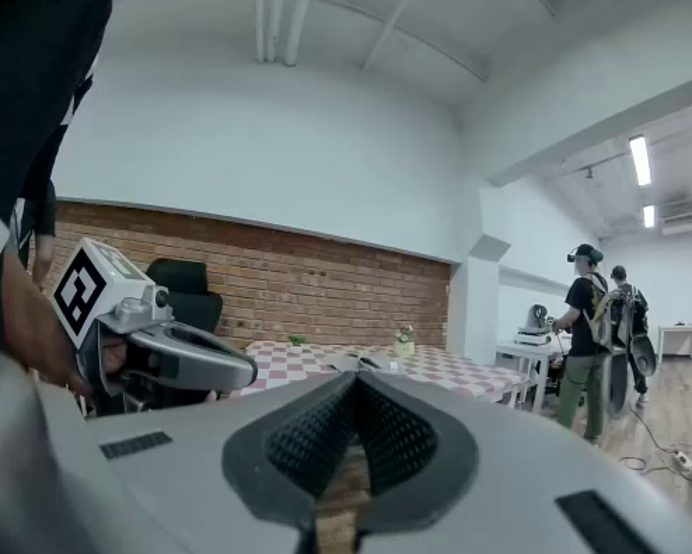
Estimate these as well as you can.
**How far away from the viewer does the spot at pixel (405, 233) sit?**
The spot at pixel (405, 233) appears at a camera distance of 1.41 m.

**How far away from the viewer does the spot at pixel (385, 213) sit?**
The spot at pixel (385, 213) appears at a camera distance of 1.38 m.

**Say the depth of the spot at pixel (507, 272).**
In this image, the depth of the spot at pixel (507, 272) is roughly 1.86 m.

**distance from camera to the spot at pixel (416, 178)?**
From the viewpoint of this photo, the spot at pixel (416, 178) is 1.49 m away.

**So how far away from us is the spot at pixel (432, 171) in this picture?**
Relative to the camera, the spot at pixel (432, 171) sits at a depth of 1.55 m.

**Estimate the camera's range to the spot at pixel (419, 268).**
The scene depth at the spot at pixel (419, 268) is 1.59 m.

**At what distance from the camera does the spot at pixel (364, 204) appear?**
The range from the camera to the spot at pixel (364, 204) is 1.34 m.

